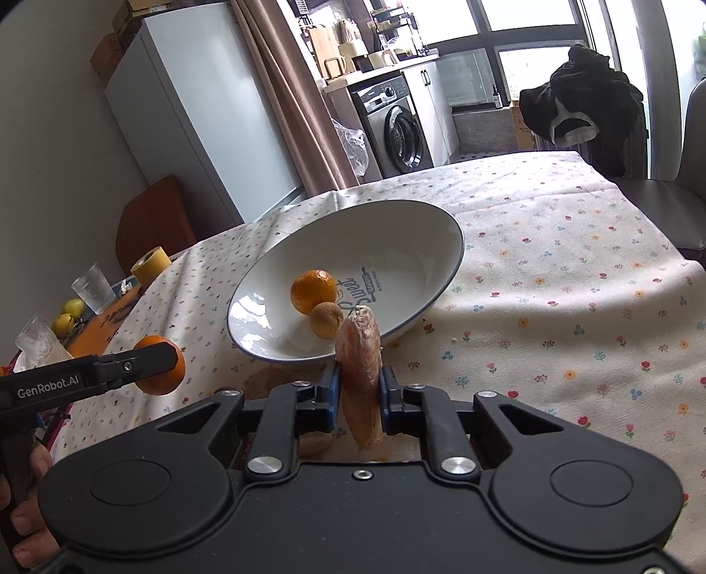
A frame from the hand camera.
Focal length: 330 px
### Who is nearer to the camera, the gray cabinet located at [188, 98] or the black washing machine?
gray cabinet

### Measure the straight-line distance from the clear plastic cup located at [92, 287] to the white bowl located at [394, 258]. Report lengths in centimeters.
69.9

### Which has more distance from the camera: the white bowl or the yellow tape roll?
yellow tape roll

